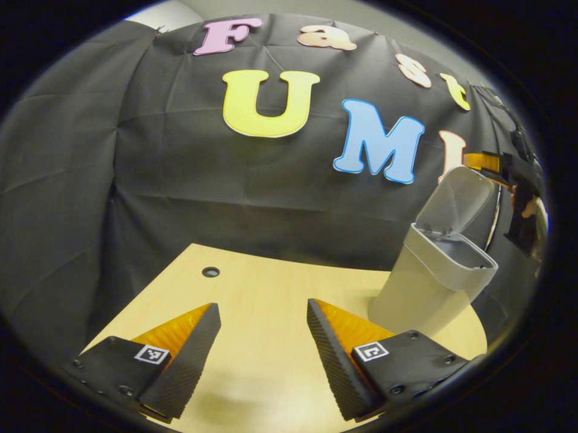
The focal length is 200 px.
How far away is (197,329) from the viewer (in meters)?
0.089

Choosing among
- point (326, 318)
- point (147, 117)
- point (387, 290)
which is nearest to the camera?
point (326, 318)

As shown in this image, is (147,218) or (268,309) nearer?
(268,309)

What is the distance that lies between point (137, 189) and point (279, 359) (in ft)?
2.868

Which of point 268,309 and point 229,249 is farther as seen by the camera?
point 229,249

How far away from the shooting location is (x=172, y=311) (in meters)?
0.349

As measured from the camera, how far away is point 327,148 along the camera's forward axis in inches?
25.06

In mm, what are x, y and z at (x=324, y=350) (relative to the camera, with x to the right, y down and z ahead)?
(24, 85, 82)

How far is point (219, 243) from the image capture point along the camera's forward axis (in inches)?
28.90

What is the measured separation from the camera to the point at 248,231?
0.722 meters

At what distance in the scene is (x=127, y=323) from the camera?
0.250 metres

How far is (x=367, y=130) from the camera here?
0.612 metres

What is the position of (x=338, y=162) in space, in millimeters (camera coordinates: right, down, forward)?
(180, -219, 650)

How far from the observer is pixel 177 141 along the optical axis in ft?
1.951

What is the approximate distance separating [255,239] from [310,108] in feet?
1.972

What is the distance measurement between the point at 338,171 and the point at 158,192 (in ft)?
2.342

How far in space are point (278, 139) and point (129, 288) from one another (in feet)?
3.965

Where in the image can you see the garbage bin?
(427, 282)

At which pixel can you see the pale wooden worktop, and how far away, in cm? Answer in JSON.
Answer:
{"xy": [256, 288], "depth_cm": 51.3}
